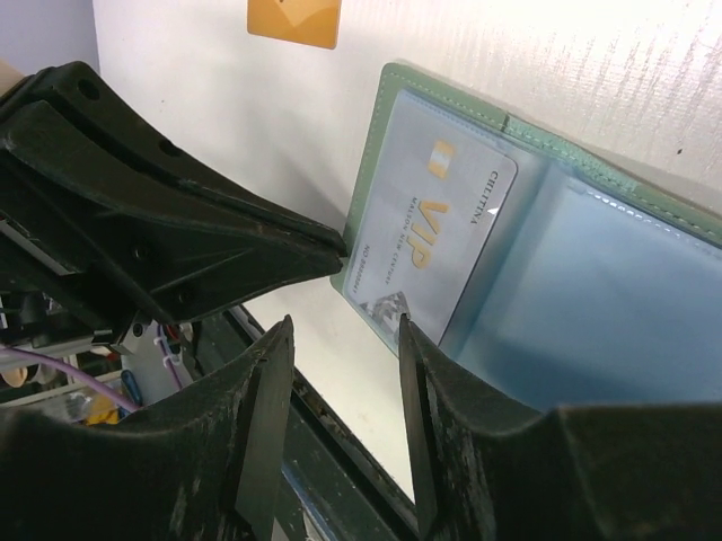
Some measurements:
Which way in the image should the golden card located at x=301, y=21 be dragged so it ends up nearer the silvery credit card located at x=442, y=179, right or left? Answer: right
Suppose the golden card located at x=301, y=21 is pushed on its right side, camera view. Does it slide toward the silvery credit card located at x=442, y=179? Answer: no
